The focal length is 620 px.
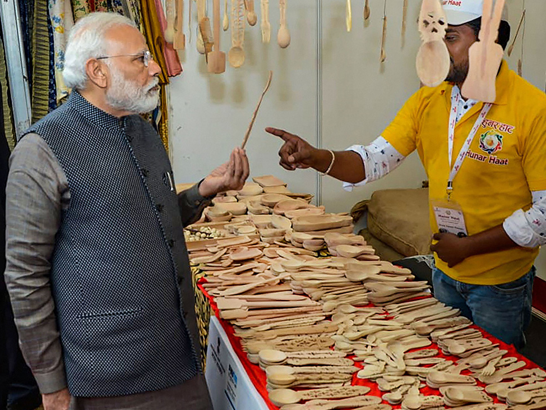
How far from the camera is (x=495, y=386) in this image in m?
1.56

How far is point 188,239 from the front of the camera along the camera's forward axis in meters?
2.83

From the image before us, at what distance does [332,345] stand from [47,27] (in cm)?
236

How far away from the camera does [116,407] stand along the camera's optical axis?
1599 millimetres

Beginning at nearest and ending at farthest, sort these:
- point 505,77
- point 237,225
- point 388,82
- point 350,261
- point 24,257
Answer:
1. point 24,257
2. point 505,77
3. point 350,261
4. point 237,225
5. point 388,82

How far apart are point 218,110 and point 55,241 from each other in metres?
3.08

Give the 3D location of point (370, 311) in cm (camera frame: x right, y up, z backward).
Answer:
(32, -35, -204)

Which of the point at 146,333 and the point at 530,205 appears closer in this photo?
the point at 146,333

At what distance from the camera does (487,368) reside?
1.65 meters

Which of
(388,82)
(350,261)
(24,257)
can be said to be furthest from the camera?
(388,82)

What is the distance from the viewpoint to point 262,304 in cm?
208

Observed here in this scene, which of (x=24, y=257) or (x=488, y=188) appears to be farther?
(x=488, y=188)

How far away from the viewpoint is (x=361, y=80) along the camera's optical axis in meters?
4.76

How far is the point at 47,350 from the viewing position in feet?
4.96

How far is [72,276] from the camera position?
1.50 m

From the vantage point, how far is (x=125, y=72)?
157 centimetres

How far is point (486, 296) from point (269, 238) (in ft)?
3.37

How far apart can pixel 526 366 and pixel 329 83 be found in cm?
330

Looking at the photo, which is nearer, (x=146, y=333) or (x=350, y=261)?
(x=146, y=333)

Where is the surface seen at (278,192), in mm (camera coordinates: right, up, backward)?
(31, 76, -3615)

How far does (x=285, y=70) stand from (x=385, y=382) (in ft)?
10.9

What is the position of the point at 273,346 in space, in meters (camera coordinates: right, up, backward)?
(0.00, -0.41, -1.80)

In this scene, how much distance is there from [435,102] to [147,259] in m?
1.21
